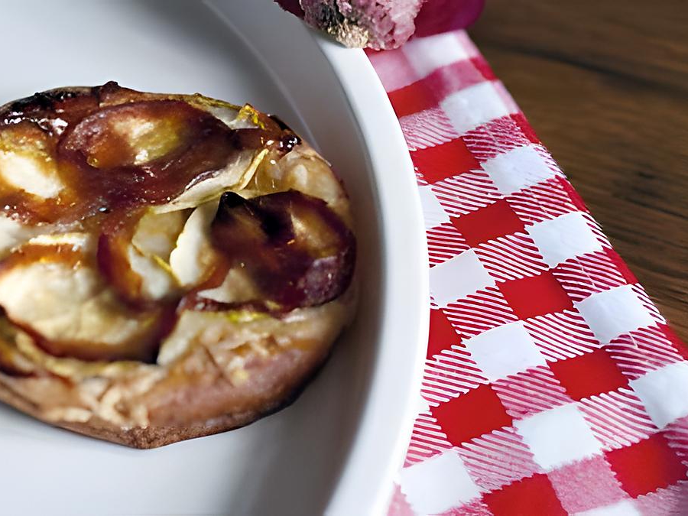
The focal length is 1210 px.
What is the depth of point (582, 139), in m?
0.355
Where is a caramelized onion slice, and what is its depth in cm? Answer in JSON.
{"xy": [147, 150], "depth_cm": 28.5}
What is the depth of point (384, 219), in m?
0.279
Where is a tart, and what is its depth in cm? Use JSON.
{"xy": [132, 263], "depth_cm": 26.3}
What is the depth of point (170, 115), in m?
0.288
